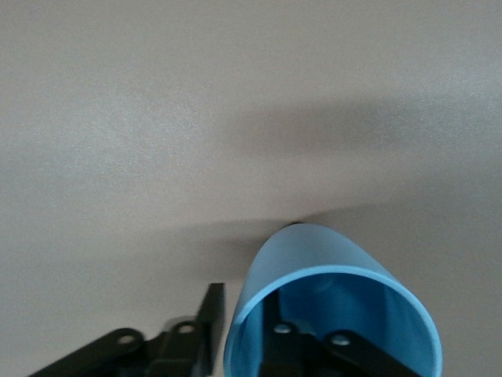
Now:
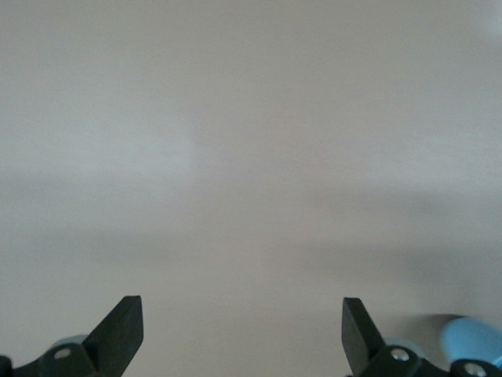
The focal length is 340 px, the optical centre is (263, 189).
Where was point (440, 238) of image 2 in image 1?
out of view
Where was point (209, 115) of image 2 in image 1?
[363, 83]
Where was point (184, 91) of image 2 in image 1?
[306, 39]
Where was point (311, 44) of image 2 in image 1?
out of view
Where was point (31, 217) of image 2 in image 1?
[47, 330]
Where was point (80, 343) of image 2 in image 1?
on the gripper
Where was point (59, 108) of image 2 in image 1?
[52, 114]
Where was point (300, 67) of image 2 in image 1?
out of view
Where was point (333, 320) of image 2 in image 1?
out of view
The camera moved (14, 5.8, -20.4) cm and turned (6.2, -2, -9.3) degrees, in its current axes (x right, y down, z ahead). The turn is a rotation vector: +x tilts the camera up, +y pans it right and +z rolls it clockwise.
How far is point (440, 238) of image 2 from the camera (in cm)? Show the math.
In image 1: out of view, so can't triangulate
Depth ≈ 40.4 cm
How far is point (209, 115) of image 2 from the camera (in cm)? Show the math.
In image 1: (363, 83)
Lens distortion: small
Corrected for the turn = (363, 83) rotated by (-6.2, 2, 9.3) degrees = (386, 139)
Parallax in x = 386 - 209 = 177 px
Pixels from centre = 386 - 263 = 123 px
Depth = (focal length * move right - pixels from centre * move ahead) / parallax = (340 * 14 - 123 * (-20.4)) / 177 = (4760 - (-2509.2)) / 177 = 7269.2 / 177 = 41.1 cm
